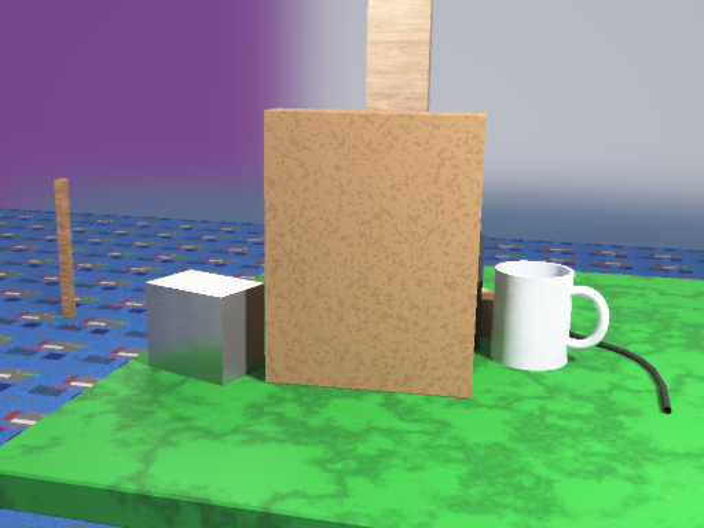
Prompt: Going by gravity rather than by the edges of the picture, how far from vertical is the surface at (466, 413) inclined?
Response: approximately 90 degrees

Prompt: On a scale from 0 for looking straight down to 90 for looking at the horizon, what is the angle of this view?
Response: approximately 77 degrees

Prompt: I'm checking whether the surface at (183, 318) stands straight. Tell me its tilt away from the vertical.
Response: approximately 0 degrees

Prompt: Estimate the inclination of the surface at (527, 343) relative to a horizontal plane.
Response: approximately 90 degrees

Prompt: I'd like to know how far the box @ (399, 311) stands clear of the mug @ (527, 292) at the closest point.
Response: approximately 5.4 cm

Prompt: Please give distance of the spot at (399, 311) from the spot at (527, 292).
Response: approximately 14.0 cm

